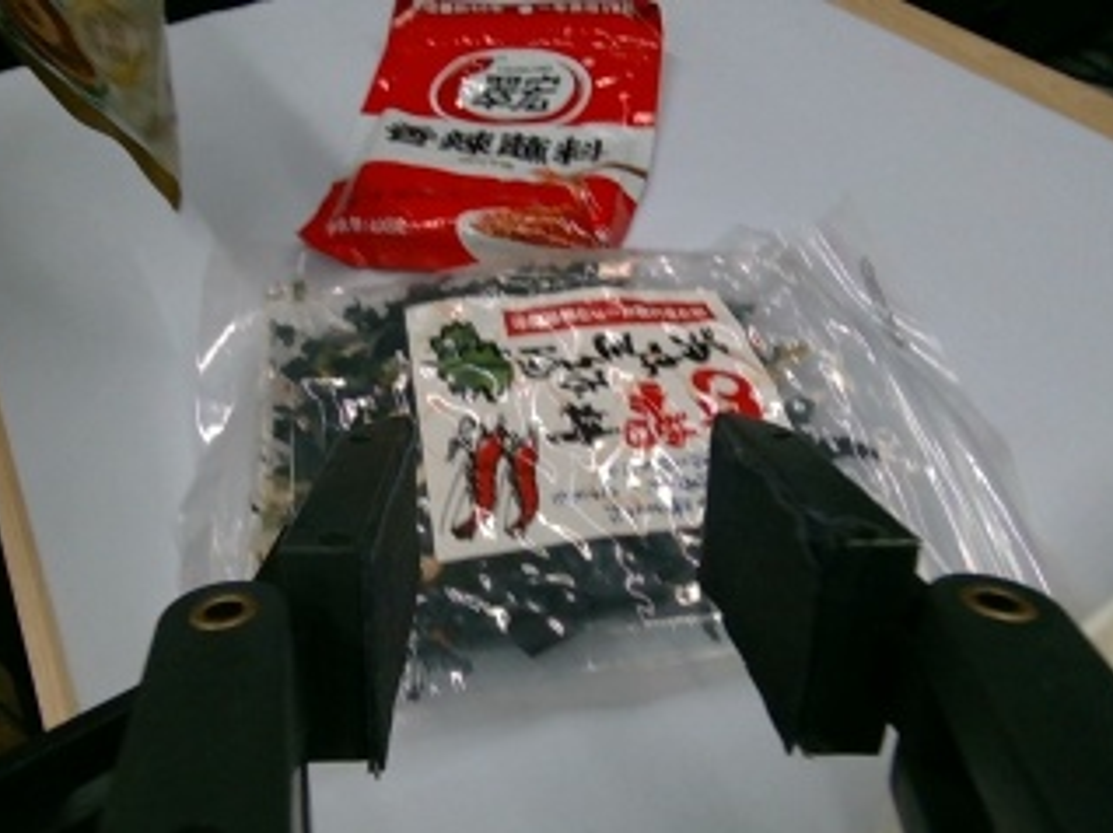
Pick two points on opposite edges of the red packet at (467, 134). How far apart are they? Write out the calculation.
Actual size ≈ 14.5 cm
Endpoints: (365, 134), (652, 134)
Size in the image = 652 − 365 = 287 px
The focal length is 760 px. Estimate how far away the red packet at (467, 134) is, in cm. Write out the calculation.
Distance = focal length × actual size ÷ size in the image = 760 × 14.5 ÷ 287 = 38.4 cm
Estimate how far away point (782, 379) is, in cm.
26.7
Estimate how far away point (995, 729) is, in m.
0.054
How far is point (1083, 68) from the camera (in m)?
1.641
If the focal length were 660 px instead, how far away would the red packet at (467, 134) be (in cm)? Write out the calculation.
Distance = focal length × actual size ÷ size in the image = 660 × 14.5 ÷ 287 = 33.3 cm
